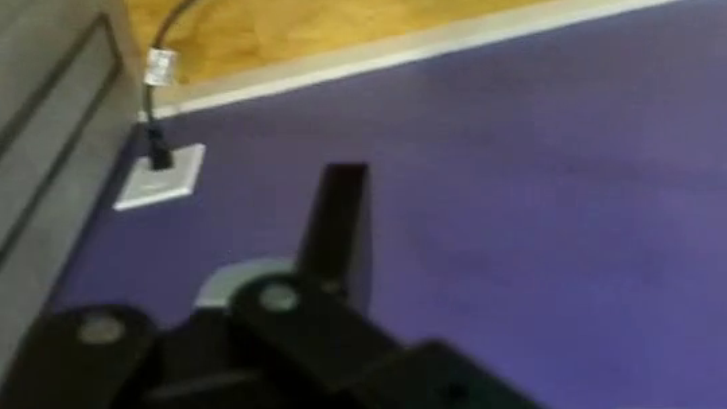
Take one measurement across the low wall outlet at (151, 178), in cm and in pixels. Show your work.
True size ≈ 8.4 cm
Edge pixels: (122, 184), (200, 169)
Size in the image = √((200 − 122)² + (184 − 169)²) = 79 px
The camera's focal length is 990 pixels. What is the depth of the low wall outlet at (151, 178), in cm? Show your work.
Distance from the camera = focal length × true size ÷ size in the image = 990 × 8.4 ÷ 79 = 105.3 cm
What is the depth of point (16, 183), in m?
0.824
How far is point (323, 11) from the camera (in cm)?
132.6
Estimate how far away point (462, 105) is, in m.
1.128
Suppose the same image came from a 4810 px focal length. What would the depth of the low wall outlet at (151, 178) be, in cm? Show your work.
Distance from the camera = focal length × true size ÷ size in the image = 4810 × 8.4 ÷ 79 = 511.4 cm
